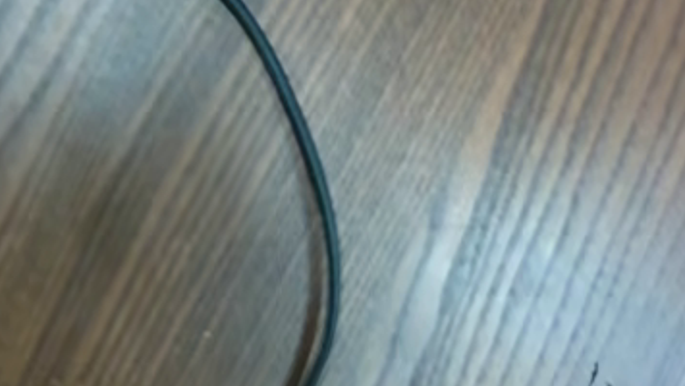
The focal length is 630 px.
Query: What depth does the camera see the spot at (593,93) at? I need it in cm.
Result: roughly 21.3 cm
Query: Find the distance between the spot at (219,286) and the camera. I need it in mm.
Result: roughly 183 mm
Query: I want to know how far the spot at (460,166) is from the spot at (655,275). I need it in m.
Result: roughly 0.085 m
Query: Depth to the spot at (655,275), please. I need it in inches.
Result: roughly 9.0 in
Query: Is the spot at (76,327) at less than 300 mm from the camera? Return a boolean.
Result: true
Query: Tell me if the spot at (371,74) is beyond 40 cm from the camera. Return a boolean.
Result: false
